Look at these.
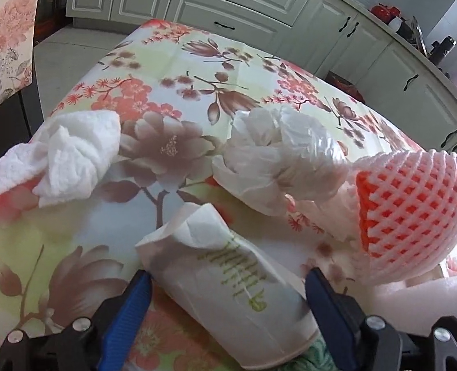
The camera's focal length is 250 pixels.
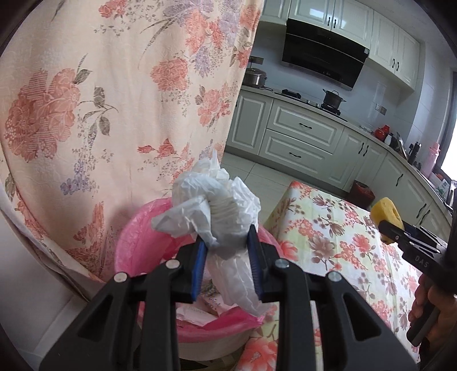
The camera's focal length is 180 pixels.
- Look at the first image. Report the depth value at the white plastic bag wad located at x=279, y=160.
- 140 millimeters or so.
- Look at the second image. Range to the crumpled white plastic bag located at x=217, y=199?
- Roughly 109 millimeters from the viewpoint.
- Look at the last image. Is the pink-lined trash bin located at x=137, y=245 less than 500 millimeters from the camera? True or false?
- True.
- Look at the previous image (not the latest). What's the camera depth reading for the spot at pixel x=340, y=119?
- 317 millimeters from the camera.
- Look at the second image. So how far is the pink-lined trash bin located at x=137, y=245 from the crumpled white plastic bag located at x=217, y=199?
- The distance is about 215 millimeters.
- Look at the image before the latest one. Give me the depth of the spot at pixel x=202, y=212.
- The depth is 106 millimeters.
